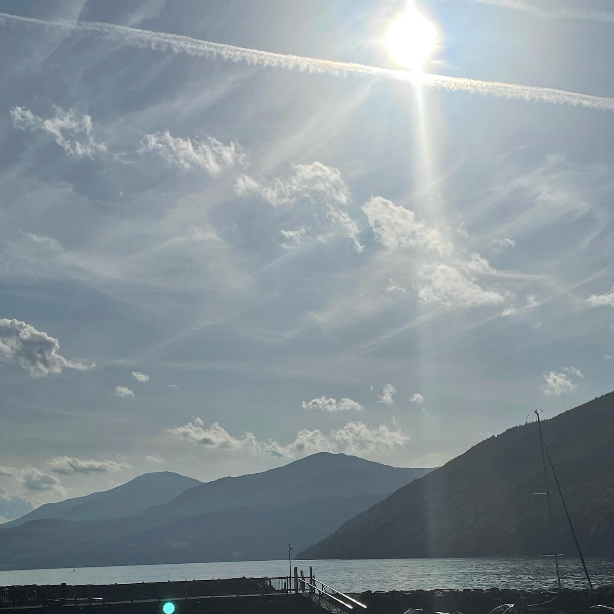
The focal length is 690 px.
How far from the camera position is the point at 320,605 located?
174 feet

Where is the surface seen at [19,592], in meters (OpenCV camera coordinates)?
(-24.18, 24.07, 58.00)

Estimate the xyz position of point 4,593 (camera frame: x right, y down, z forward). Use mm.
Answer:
(-25158, 23846, 57281)

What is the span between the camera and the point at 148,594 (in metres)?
56.9

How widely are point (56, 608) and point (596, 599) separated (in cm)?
4971

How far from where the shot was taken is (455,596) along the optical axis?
7331cm

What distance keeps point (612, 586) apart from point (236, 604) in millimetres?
46428

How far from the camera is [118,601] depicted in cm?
5431

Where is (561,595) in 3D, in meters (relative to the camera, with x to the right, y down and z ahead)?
(25.43, 28.80, 68.88)

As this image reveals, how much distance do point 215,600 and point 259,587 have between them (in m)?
8.00

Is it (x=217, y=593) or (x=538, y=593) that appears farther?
(x=538, y=593)

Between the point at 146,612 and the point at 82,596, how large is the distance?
781 centimetres

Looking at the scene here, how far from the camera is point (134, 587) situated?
57.3 metres

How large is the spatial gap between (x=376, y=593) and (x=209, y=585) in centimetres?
2165

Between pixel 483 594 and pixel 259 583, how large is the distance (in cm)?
2639

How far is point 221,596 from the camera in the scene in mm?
57781

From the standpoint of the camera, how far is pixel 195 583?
58.8 metres

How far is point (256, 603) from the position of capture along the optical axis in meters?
55.2

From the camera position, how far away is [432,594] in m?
74.8
